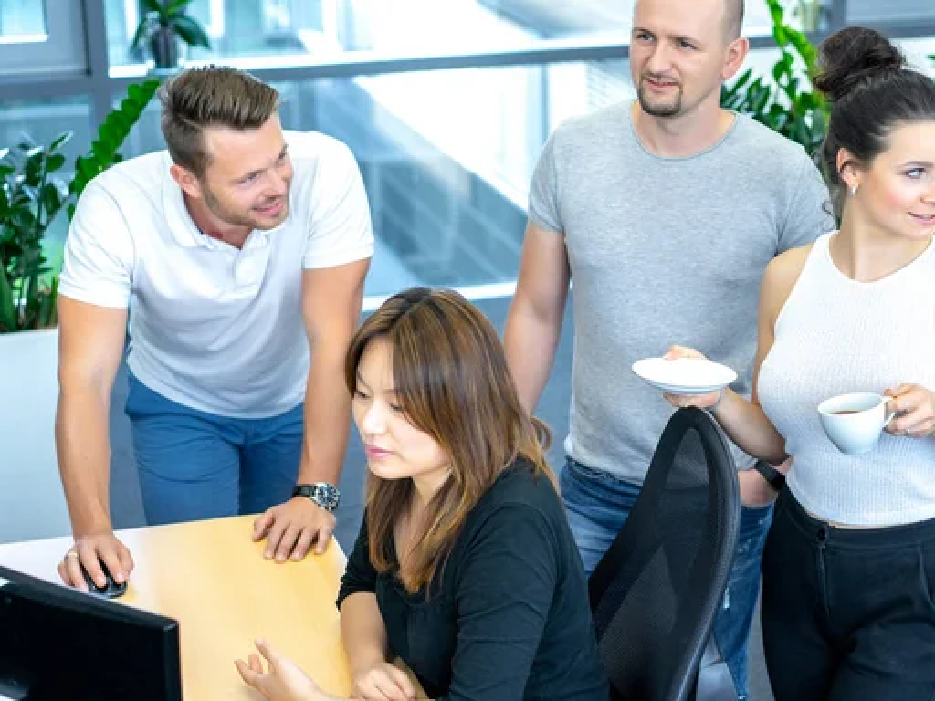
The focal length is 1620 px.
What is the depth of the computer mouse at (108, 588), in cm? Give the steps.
Edge pixels: (83, 567), (119, 597)
Actual size ≈ 6.9 cm
Apparent size = √((119 − 83)² + (597 − 567)²) = 47 px
Distance from the camera = focal length × actual size / apparent size = 1620 × 6.9 / 47 = 237.8 cm
